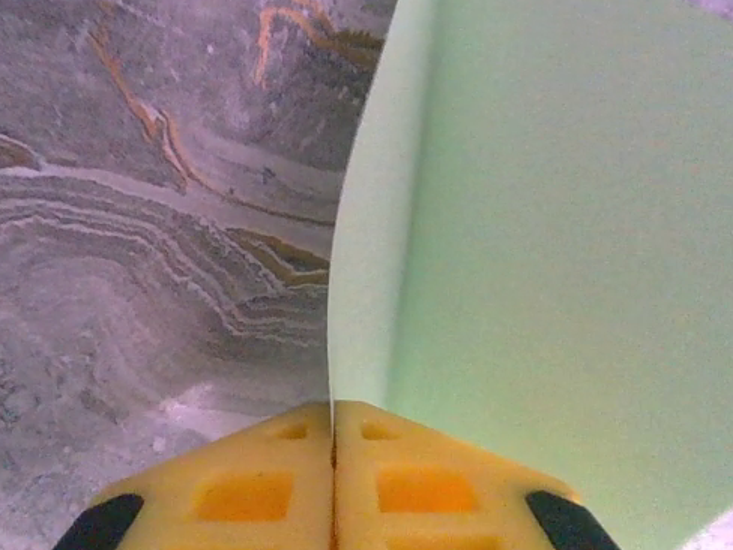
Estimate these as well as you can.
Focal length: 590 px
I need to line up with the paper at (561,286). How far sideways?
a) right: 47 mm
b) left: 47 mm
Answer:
a
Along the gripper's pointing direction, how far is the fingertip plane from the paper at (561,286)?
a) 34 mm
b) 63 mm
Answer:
a
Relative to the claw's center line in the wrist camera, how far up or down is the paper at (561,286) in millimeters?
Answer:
up: 6 mm
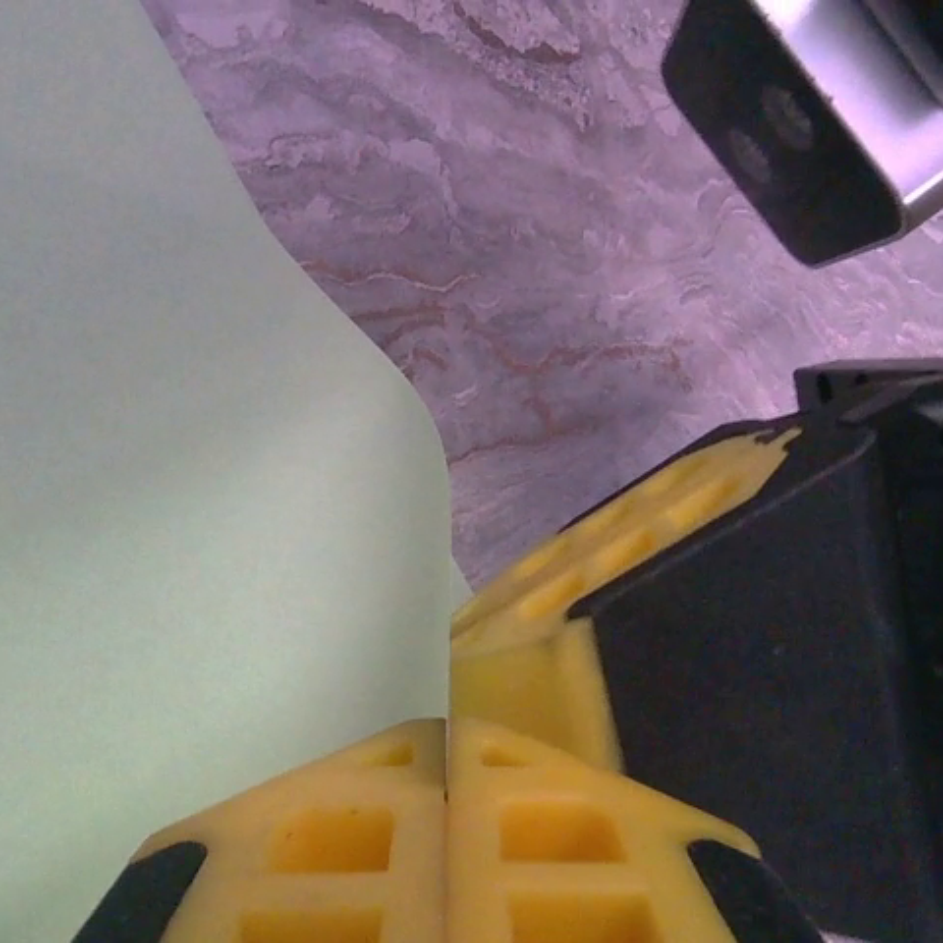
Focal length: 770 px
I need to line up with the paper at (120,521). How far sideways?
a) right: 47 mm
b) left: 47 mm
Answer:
b
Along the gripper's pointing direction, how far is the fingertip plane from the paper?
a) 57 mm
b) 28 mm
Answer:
b
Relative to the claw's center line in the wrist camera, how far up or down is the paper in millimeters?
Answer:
up: 17 mm
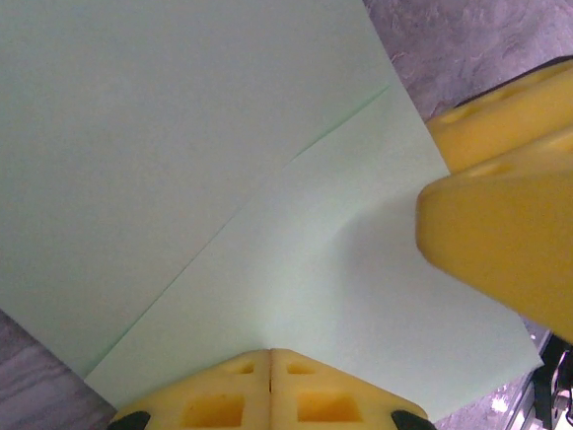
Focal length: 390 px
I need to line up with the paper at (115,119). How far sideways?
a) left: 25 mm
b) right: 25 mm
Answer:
a
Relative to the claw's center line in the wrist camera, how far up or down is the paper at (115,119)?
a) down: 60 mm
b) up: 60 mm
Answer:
b
